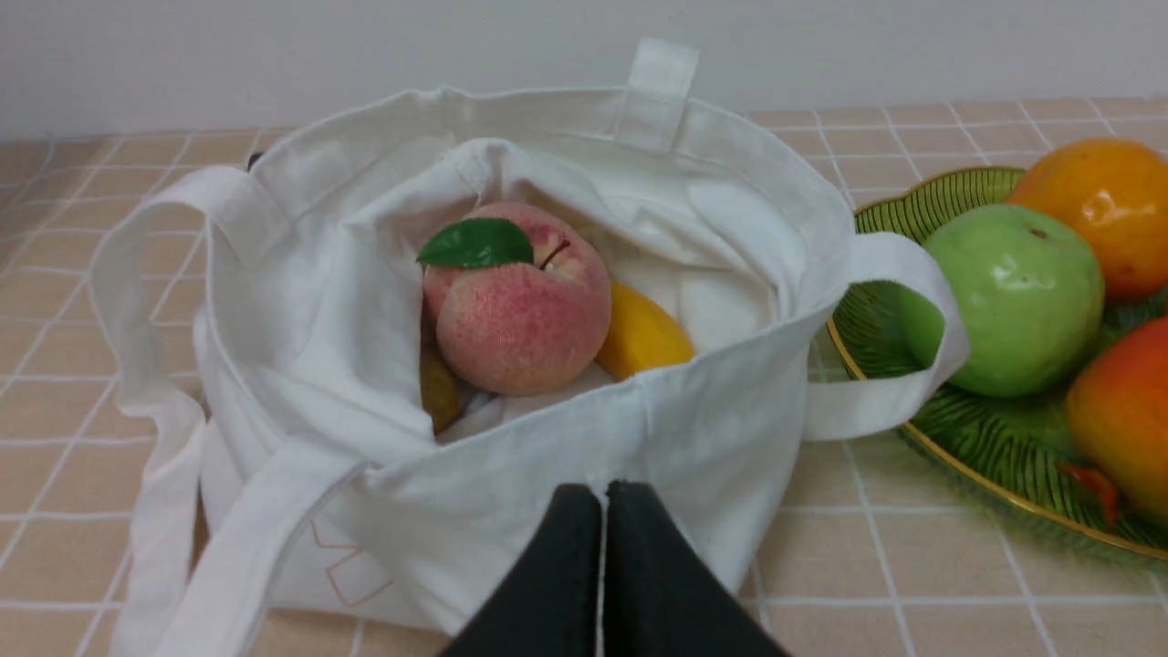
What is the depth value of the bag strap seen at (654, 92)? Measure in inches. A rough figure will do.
Depth: 13 inches.
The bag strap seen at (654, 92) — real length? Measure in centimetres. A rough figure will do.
close to 4 centimetres
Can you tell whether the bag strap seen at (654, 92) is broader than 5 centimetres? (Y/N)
N
